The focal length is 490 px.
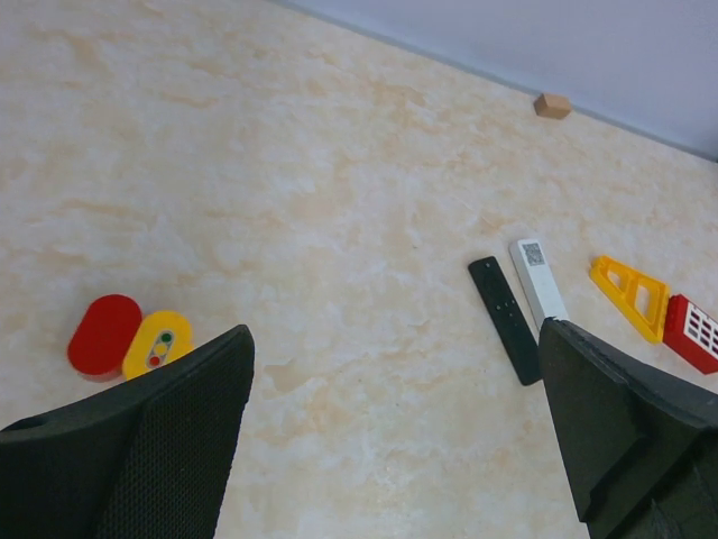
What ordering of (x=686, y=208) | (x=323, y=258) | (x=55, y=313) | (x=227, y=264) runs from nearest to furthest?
(x=55, y=313) → (x=227, y=264) → (x=323, y=258) → (x=686, y=208)

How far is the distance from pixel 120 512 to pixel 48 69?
52.7cm

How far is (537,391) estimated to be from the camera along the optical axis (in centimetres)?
52.4

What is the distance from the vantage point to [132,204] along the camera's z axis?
45.7 centimetres

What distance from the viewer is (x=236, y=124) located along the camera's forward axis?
20.75 inches

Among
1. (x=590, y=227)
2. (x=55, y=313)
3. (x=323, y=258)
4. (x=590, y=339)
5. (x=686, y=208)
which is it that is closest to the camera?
(x=590, y=339)

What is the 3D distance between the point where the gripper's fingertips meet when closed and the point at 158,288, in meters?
0.34

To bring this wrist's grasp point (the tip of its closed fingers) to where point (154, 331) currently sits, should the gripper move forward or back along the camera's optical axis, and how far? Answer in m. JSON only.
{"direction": "forward", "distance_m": 0.242}

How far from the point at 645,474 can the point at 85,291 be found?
0.43m

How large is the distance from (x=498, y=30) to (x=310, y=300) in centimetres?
47.3

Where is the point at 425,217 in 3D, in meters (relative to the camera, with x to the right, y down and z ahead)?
(0.079, -0.061, 0.564)

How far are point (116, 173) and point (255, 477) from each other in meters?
0.30

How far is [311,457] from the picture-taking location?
1.384 ft

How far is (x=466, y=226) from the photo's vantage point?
580mm

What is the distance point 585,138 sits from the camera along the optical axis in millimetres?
734

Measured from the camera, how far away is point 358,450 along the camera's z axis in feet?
1.43

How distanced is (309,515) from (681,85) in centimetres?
81.6

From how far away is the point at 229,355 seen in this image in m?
0.12

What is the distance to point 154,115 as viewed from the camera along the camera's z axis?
499 millimetres

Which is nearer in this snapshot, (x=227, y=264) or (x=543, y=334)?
(x=543, y=334)

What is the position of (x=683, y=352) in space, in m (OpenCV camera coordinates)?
(0.438, 0.111, 0.611)

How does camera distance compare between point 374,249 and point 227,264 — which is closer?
point 227,264

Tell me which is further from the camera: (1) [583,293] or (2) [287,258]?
(1) [583,293]

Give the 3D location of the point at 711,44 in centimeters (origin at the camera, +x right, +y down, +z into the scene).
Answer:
(51.6, -33.0, 65.6)

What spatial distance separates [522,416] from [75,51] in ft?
1.92

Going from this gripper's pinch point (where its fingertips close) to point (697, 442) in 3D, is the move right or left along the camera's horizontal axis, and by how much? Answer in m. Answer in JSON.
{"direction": "right", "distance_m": 0.038}

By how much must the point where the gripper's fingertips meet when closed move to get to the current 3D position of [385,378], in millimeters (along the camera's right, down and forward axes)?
(12, 87, 323)
